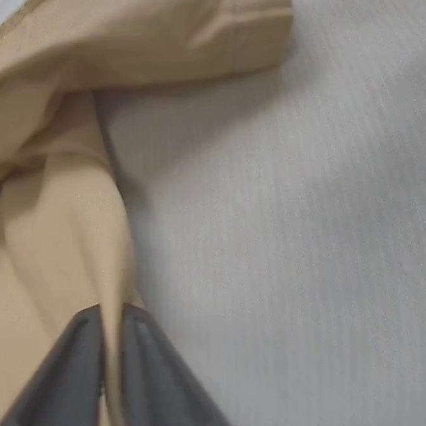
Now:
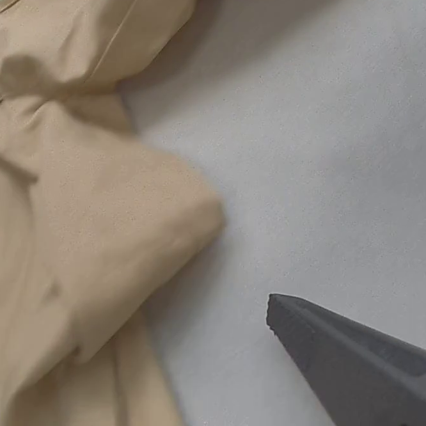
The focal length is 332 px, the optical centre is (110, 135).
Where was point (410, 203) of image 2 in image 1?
[250, 394]
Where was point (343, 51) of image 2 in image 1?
[212, 198]
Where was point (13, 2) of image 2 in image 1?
out of view
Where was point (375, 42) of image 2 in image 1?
[248, 191]
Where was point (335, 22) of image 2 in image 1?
[211, 159]
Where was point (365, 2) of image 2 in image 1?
[247, 137]
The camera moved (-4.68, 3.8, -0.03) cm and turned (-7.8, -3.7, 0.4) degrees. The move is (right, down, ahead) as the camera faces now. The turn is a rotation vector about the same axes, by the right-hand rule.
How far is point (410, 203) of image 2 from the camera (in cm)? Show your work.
Match in image 1: (250, 394)
Lens distortion: too large to triangulate
Estimated depth ≈ 7.6 cm
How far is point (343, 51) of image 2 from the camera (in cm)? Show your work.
Match in image 1: (212, 198)
Lens distortion: too large to triangulate
Estimated depth ≈ 10.9 cm
